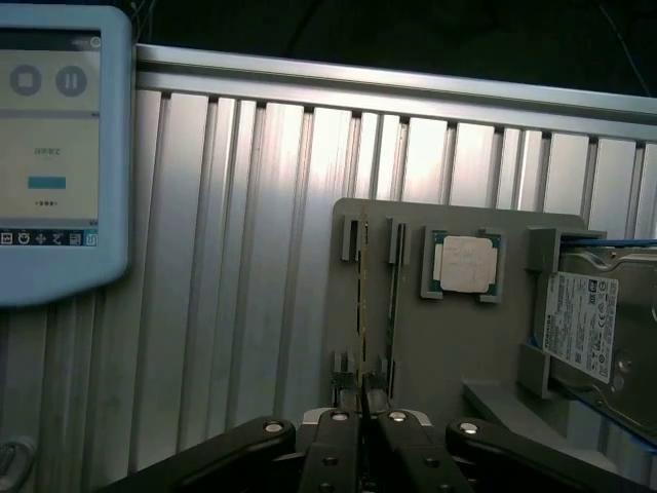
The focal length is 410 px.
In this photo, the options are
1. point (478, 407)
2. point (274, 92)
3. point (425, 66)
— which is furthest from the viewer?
point (425, 66)

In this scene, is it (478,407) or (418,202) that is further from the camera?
(418,202)

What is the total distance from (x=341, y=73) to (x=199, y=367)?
27.1cm

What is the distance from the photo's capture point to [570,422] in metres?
0.34

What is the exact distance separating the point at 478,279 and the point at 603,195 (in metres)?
0.13

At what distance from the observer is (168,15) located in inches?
44.65

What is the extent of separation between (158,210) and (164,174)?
30mm

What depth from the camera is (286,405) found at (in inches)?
13.24

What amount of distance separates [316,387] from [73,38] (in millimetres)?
333

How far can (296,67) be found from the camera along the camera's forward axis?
0.33 metres

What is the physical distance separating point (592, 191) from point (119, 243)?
38.3 centimetres

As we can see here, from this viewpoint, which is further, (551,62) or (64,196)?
(551,62)

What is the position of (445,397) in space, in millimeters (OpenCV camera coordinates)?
(97, 120, 330)

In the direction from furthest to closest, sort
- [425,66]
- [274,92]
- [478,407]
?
[425,66] > [274,92] > [478,407]

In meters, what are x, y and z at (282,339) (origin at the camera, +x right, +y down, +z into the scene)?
(-0.037, 0.073, 0.336)

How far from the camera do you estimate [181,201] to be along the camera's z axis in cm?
33.5

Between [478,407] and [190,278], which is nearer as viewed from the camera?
[478,407]

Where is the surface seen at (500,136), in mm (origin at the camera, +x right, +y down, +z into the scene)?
(146, -97, 339)

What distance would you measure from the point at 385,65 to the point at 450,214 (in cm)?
92.9

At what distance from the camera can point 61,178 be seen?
0.30m

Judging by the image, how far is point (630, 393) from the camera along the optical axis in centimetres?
21.8

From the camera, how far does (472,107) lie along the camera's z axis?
1.100ft

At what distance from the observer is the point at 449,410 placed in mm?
331
